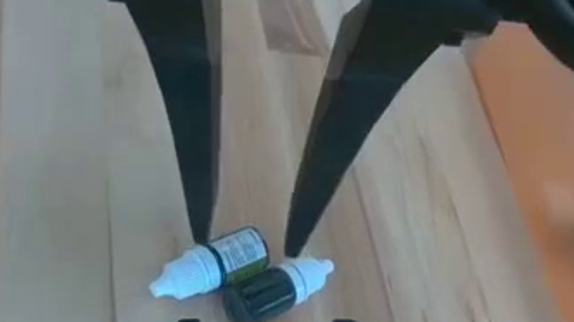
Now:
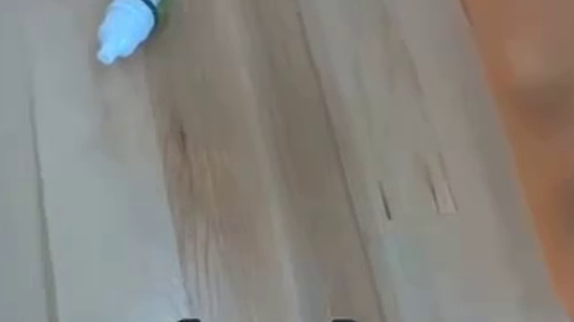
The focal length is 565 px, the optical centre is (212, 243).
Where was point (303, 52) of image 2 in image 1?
[351, 190]
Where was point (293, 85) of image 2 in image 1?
[342, 220]
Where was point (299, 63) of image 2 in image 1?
[348, 199]
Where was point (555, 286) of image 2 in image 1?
out of view
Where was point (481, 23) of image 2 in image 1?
[516, 164]
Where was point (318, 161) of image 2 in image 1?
[366, 293]
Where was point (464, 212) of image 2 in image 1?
out of view
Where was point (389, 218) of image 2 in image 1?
out of view
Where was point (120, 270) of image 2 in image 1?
out of view
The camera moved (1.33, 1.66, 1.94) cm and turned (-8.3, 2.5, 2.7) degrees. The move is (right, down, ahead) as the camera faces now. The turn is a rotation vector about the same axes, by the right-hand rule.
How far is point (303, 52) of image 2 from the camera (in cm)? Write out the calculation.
In image 1: (351, 190)
Lens distortion: small
With the camera's turn undone = (351, 190) rotated by (8.3, -2.5, -2.7) degrees = (324, 101)
Parallax in y = 101 - 52 = 49 px
Pixels from centre = 101 - 243 = -142 px
Depth = (focal length * move down - pixels from centre * move ahead) / parallax = (565 * 1.66 - (-142) * 1.94) / 49 = (937.9 - (-275.48)) / 49 = 1213.38 / 49 = 24.8 cm
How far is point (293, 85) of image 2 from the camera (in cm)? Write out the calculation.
In image 1: (342, 220)
Lens distortion: small
With the camera's turn undone = (342, 220) rotated by (8.3, -2.5, -2.7) degrees = (315, 132)
Parallax in y = 132 - 85 = 47 px
Pixels from centre = 132 - 243 = -111 px
Depth = (focal length * move down - pixels from centre * move ahead) / parallax = (565 * 1.66 - (-111) * 1.94) / 47 = (937.9 - (-215.34)) / 47 = 1153.24 / 47 = 24.5 cm
